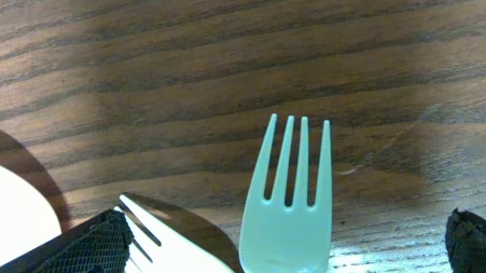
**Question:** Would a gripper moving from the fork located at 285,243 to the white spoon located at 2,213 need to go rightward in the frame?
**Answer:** no

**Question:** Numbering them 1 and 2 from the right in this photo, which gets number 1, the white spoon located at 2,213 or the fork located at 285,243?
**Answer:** the fork

